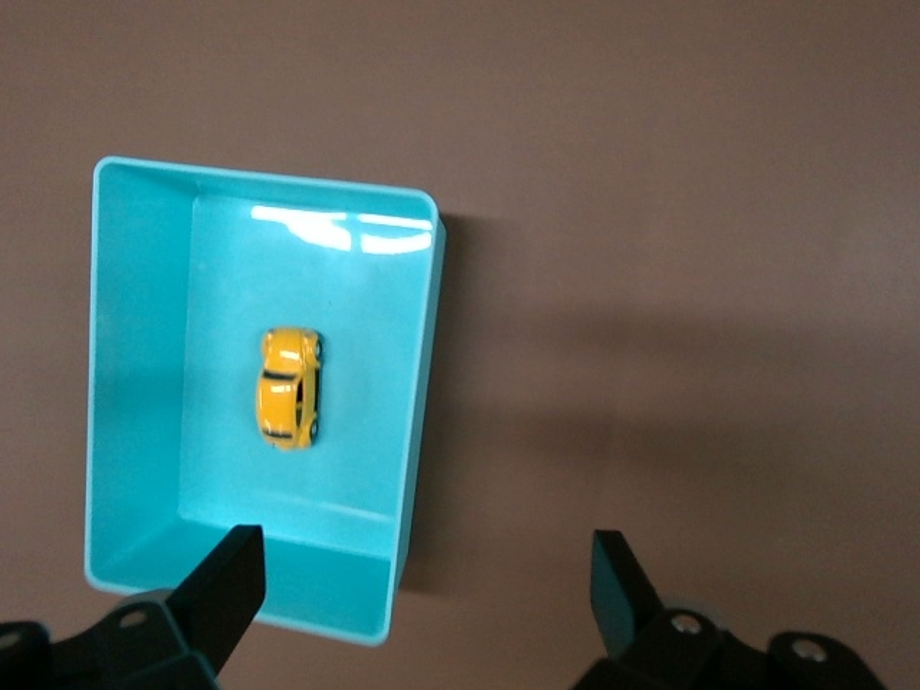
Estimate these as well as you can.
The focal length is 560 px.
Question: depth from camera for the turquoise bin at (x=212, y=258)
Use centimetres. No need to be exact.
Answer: Looks like 48 cm.

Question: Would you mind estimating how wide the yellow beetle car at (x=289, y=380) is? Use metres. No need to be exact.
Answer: Looks like 0.05 m.

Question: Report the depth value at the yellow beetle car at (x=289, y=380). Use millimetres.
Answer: Around 455 mm.

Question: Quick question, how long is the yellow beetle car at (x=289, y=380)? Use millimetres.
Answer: Approximately 102 mm.

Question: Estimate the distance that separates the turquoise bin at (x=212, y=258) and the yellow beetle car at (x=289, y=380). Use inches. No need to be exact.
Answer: Roughly 5 in in a straight line.

